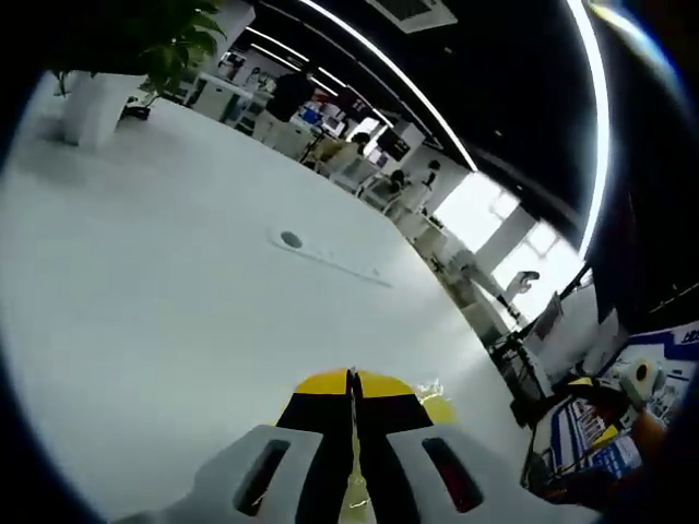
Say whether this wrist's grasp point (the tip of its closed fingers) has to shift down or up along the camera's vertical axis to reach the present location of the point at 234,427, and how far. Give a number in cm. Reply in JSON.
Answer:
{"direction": "down", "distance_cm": 7.2}

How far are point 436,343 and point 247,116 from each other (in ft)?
9.94

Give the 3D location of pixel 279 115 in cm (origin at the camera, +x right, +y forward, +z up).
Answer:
(-84.4, 211.5, 165.4)

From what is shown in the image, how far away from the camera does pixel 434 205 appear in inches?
215.70

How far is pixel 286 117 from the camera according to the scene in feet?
7.10

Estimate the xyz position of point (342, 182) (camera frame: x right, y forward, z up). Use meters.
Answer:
(-0.135, 2.535, 0.910)

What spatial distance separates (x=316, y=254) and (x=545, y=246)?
5118mm

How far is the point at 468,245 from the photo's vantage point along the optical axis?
4.72m

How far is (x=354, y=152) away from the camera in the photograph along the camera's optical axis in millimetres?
2352

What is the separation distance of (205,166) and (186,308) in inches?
13.11

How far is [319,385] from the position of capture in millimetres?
83

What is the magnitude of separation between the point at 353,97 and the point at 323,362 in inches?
135.91

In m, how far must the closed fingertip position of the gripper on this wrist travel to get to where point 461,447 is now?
0.09

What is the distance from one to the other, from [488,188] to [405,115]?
10.563 ft

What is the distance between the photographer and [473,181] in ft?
16.25

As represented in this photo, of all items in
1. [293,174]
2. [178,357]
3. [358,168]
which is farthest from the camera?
[358,168]

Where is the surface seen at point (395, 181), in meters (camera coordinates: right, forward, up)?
(0.571, 3.006, 1.107)

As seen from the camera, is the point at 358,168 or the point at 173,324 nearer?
the point at 173,324

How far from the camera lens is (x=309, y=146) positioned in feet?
9.87

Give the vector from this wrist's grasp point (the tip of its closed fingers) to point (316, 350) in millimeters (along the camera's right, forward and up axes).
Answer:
(-40, 118, -48)

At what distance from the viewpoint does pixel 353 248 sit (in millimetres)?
547

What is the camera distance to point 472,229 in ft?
15.53

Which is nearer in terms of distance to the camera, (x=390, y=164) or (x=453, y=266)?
(x=390, y=164)

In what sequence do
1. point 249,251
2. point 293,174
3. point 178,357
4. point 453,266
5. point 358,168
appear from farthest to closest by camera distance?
point 453,266 > point 358,168 > point 293,174 > point 249,251 > point 178,357

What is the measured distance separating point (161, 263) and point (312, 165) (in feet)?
8.93

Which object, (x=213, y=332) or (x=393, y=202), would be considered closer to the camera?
(x=213, y=332)

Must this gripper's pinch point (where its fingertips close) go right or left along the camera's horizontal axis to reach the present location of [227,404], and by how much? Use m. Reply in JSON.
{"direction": "left", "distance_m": 0.095}
